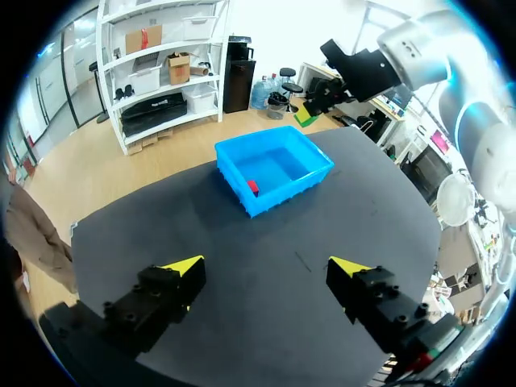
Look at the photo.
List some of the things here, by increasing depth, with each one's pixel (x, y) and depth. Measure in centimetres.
1. blue plastic bin: [267, 168], 41.6 cm
2. black bag: [146, 114], 116.7 cm
3. cardboard box: [136, 147], 129.6 cm
4. cardboard box: [151, 139], 137.2 cm
5. white plastic bin: [199, 97], 137.8 cm
6. cardboard box: [168, 132], 145.1 cm
7. white metal shelf: [190, 116], 149.5 cm
8. blue water jug: [261, 90], 184.1 cm
9. black stool: [290, 87], 191.8 cm
10. blue water jug: [276, 83], 192.1 cm

